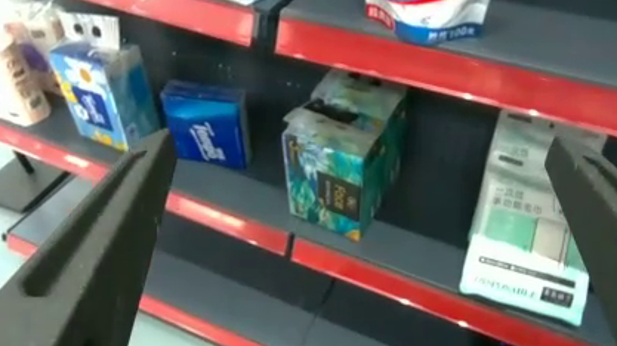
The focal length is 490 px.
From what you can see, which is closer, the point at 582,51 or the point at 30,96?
the point at 582,51

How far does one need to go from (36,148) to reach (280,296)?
0.582m

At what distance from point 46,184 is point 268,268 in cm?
72.6

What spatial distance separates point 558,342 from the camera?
2.205 ft

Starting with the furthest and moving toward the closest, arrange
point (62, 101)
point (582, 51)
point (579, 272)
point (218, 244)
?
point (218, 244)
point (62, 101)
point (579, 272)
point (582, 51)

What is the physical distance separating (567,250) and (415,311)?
45.5 cm

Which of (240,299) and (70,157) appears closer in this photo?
(70,157)

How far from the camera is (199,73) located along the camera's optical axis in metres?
0.989

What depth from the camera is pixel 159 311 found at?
1094mm

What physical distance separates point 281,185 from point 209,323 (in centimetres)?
38.4

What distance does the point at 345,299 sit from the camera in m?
1.095

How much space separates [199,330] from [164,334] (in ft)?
0.405

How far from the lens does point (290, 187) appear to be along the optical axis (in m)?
0.777

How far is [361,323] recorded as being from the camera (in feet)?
3.467

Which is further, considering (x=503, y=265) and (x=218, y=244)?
(x=218, y=244)

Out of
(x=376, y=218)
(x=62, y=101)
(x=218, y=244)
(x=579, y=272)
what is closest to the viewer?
(x=579, y=272)

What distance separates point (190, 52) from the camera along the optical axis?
0.970 m

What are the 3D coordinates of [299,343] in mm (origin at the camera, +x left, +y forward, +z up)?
(17, 1023, -358)

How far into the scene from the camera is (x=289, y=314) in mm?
1068

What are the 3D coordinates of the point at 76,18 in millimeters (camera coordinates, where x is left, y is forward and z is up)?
(384, 821, 257)

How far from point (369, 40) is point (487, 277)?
15.83 inches

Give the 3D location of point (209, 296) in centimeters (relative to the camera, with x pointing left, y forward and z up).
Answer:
(21.9, 109.8, -27.6)

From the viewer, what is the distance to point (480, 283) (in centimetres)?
69.8
